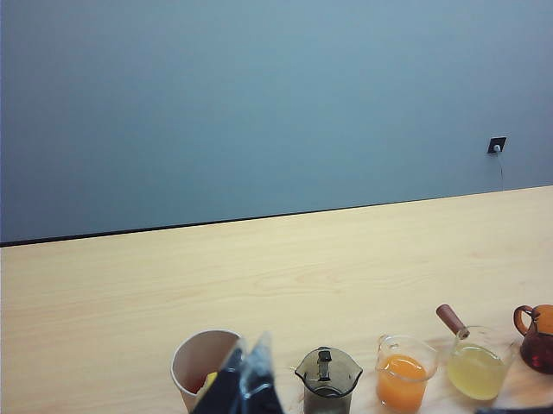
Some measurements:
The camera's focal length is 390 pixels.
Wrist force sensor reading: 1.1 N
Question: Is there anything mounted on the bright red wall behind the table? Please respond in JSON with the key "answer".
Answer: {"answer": "The wall is greyish blue rather than bright red; a small dark fixture is mounted on it at the right."}

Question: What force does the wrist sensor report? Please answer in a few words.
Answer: 1.1 N

Question: Find the distance between the orange cup at (406, 372) and the spot at (202, 366). Tell me briefly.
Answer: About 0.7 feet apart.

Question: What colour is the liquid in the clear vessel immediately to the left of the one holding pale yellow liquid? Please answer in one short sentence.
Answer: The liquid is orange.

Question: Can you tell how far the point at (492, 152) is from the camera? Tell me briefly.
Answer: The point at (492, 152) sits about 7.0 feet away.

Question: What distance separates the orange cup at (406, 372) from the camera? Tell me briefly.
Answer: It's 1.4 feet away.

Question: How far away does the spot at (202, 366) sit from the point where this was shot? Tell me briefly.
Answer: Approximately 1.4 feet.

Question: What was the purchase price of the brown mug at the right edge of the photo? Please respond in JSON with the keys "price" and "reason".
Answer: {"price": null, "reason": "The purchase price of the mug cannot be determined from the photo."}

